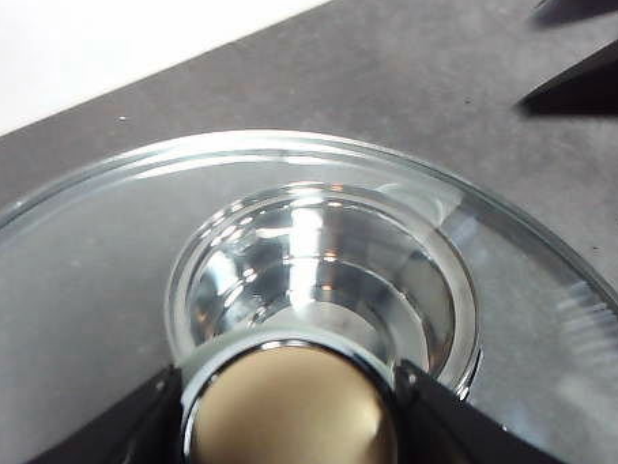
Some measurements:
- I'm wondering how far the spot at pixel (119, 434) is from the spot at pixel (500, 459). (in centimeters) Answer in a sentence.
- Taking depth into account, the spot at pixel (500, 459) and the spot at pixel (119, 434) are 5.7 centimeters apart.
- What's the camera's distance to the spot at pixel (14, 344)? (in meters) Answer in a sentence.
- The spot at pixel (14, 344) lies at roughly 0.585 meters from the camera.
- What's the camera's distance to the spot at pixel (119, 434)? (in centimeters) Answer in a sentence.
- Looking through the camera, the spot at pixel (119, 434) is about 9.5 centimeters away.
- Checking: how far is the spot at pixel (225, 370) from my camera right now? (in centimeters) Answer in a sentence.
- Looking through the camera, the spot at pixel (225, 370) is about 11.1 centimeters away.
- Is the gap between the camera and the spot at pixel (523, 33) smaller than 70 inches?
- Yes
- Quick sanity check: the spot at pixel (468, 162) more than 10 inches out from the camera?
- Yes
